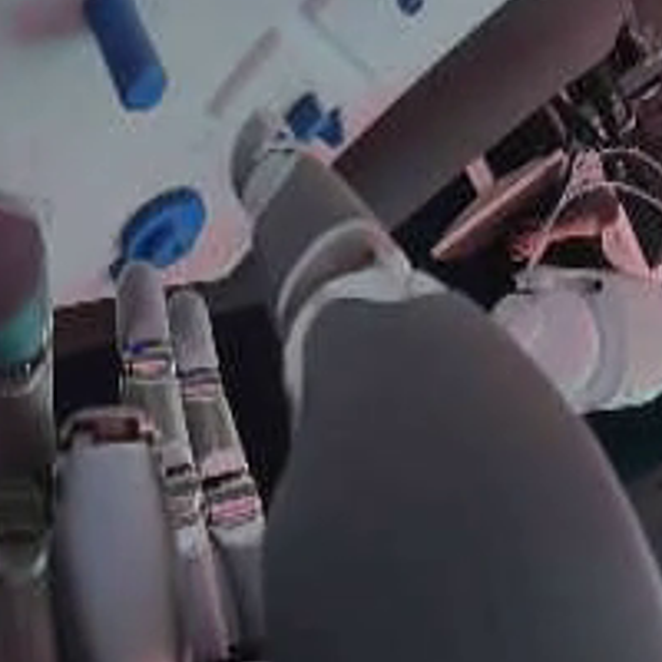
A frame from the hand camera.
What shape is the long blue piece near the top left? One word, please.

Cylinder

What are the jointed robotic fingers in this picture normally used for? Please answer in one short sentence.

They are normally used for grasping and handling objects.

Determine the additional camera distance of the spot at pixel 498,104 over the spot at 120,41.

The spot at pixel 498,104 is 394 millimeters farther back.

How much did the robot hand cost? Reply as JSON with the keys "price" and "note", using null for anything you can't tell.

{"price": null, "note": "The photo doesn't show what the robot hand cost."}

